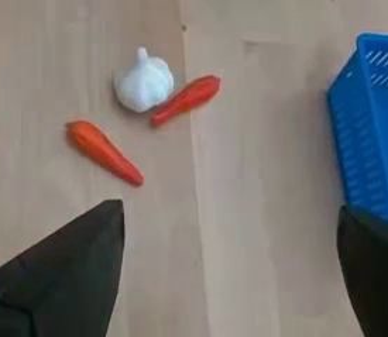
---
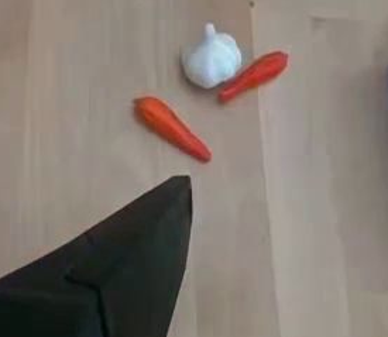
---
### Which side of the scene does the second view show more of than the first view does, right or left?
left

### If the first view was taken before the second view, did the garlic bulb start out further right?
no

